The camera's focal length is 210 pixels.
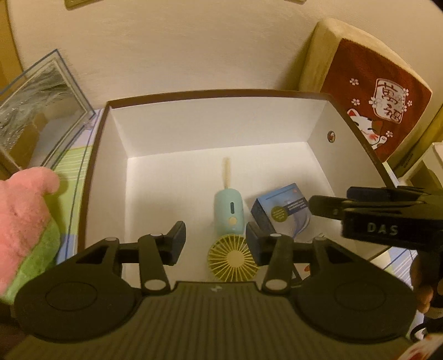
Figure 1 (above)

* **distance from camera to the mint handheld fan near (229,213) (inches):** 10
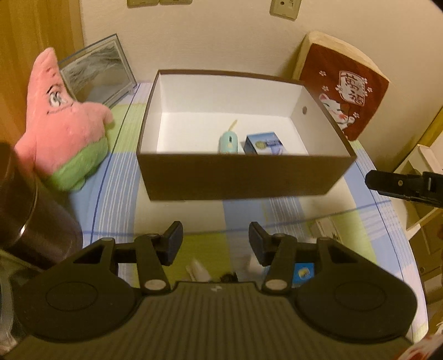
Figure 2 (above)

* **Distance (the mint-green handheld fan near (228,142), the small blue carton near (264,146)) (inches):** 3
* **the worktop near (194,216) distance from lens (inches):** 13
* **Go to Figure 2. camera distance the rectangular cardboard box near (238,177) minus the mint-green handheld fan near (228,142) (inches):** -4
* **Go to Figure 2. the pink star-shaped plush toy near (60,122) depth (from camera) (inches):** 9
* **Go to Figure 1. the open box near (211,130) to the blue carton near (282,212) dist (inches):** 6
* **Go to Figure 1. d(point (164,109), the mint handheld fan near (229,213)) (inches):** 6
